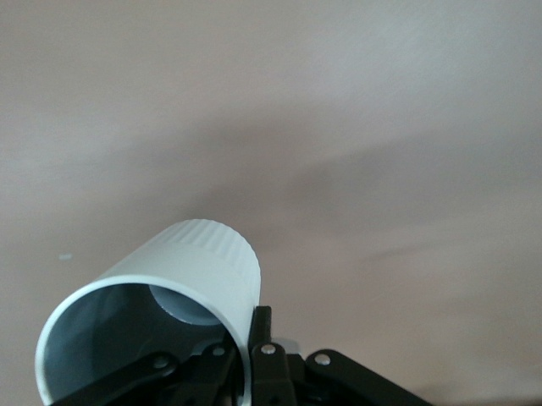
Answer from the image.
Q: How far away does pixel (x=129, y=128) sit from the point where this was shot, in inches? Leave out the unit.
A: 12.6
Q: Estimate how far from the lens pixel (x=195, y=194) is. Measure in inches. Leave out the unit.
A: 13.2
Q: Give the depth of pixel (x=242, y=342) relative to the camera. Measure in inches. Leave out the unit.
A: 4.9
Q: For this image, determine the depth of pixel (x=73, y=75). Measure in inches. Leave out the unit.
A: 12.2
